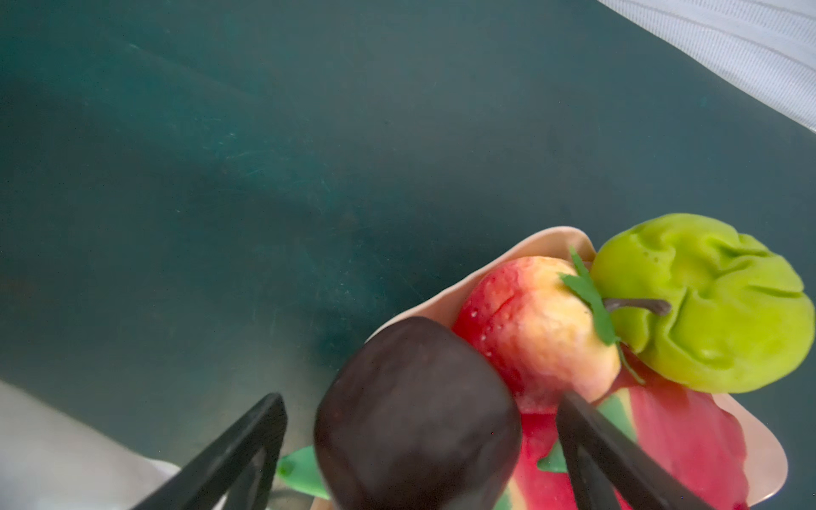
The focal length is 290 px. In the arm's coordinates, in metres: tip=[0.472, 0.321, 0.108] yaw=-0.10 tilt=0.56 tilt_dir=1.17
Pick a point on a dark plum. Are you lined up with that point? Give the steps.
Dark plum: pixel (415, 441)
Going straight down, the gripper lands at: (414, 411)
Error right in the picture ≈ -0.003 m
Error up in the picture ≈ 0.004 m
Picture right, in the arm's axes = (cos(yaw), sin(yaw)) = (cos(-0.10), sin(-0.10)) = (0.995, -0.100)
Picture up, in the arm's axes = (-sin(yaw), cos(yaw)) = (0.100, 0.995)
Move = error right × picture right + error up × picture up = -0.003 × (0.995, -0.100) + 0.004 × (0.100, 0.995) = (-0.003, 0.004) m
Goal = tip + move = (0.472, 0.321) + (-0.003, 0.004) = (0.469, 0.325) m
Distance to move = √((-0.003)² + 0.004²) = 0.005 m
Lined up (within 0.02 m)? 0.005 < 0.02, so yes
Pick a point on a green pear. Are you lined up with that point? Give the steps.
Green pear: pixel (715, 304)
Going straight down, the gripper lands at: (414, 411)
Error right in the picture ≈ 0.101 m
Error up in the picture ≈ 0.032 m
Picture right, in the arm's axes = (cos(yaw), sin(yaw)) = (cos(-0.10), sin(-0.10)) = (0.995, -0.100)
Picture up, in the arm's axes = (-sin(yaw), cos(yaw)) = (0.100, 0.995)
Move = error right × picture right + error up × picture up = 0.101 × (0.995, -0.100) + 0.032 × (0.100, 0.995) = (0.104, 0.022) m
Goal = tip + move = (0.472, 0.321) + (0.104, 0.022) = (0.576, 0.343) m
Distance to move = √(0.104² + 0.022²) = 0.106 m
Lined up (within 0.02 m)? 0.106 ≥ 0.02, so no
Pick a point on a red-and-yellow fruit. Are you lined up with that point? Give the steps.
Red-and-yellow fruit: pixel (539, 326)
Going straight down, the gripper lands at: (414, 411)
Error right in the picture ≈ 0.041 m
Error up in the picture ≈ 0.025 m
Picture right, in the arm's axes = (cos(yaw), sin(yaw)) = (cos(-0.10), sin(-0.10)) = (0.995, -0.100)
Picture up, in the arm's axes = (-sin(yaw), cos(yaw)) = (0.100, 0.995)
Move = error right × picture right + error up × picture up = 0.041 × (0.995, -0.100) + 0.025 × (0.100, 0.995) = (0.043, 0.021) m
Goal = tip + move = (0.472, 0.321) + (0.043, 0.021) = (0.515, 0.342) m
Distance to move = √(0.043² + 0.021²) = 0.048 m
Lined up (within 0.02 m)? 0.048 ≥ 0.02, so no
